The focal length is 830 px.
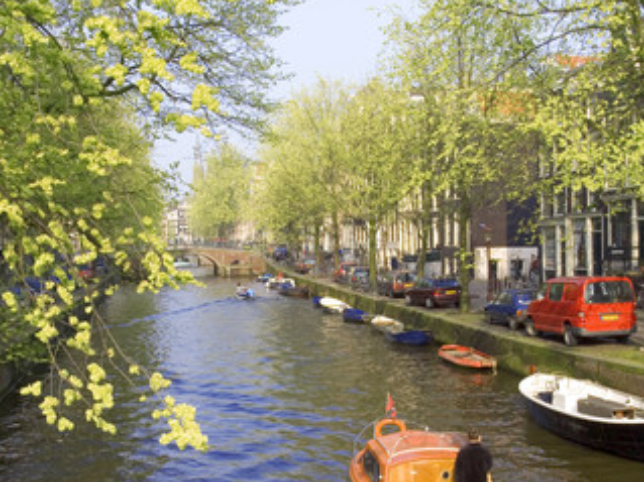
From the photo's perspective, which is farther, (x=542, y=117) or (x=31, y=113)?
(x=542, y=117)

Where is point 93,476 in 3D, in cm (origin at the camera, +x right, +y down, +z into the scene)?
(-468, 486, 1663)

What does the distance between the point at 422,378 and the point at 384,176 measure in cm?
1758

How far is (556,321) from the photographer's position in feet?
86.7

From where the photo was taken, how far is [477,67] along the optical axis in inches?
1095

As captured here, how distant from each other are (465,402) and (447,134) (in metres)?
7.75

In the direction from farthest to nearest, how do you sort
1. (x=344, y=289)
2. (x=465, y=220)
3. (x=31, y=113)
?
(x=344, y=289) → (x=465, y=220) → (x=31, y=113)

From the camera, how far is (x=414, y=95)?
1568 inches

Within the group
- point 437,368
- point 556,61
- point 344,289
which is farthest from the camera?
point 344,289

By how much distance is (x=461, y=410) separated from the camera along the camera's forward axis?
73.2 ft

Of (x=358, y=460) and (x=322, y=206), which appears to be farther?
(x=322, y=206)

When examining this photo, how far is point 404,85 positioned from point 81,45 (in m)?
28.1

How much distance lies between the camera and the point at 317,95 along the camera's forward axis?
6026cm

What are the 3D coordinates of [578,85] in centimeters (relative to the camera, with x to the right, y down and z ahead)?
(643, -385, 2109)

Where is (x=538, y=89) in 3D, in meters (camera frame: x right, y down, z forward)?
(5.76, -3.99, 22.42)

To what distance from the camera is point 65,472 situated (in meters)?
16.9

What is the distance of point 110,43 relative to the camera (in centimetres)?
689

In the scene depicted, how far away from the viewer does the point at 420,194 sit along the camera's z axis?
157ft

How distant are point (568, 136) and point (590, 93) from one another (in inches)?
107

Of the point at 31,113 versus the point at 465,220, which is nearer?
the point at 31,113

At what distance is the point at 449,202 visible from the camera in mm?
43864

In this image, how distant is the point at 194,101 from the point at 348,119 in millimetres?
48523

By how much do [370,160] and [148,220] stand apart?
1439 inches
